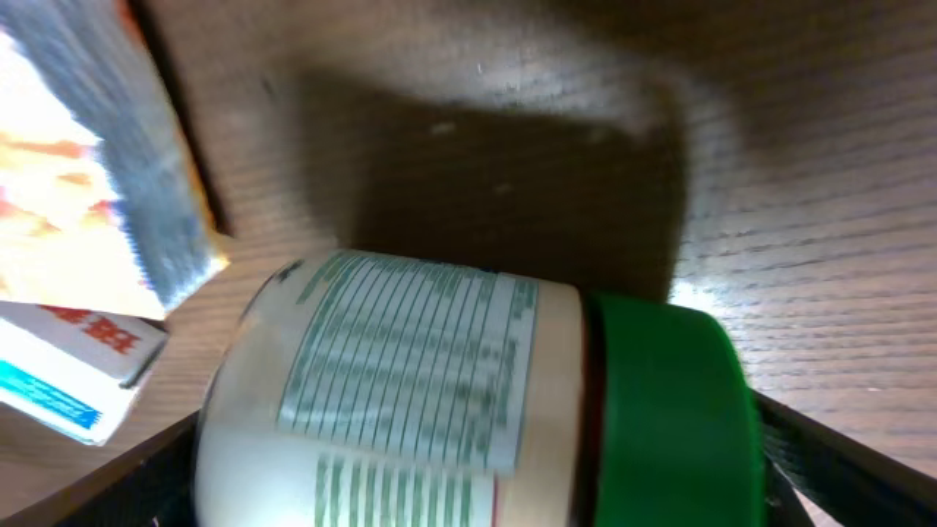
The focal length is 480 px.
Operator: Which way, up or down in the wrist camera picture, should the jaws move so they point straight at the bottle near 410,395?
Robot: up
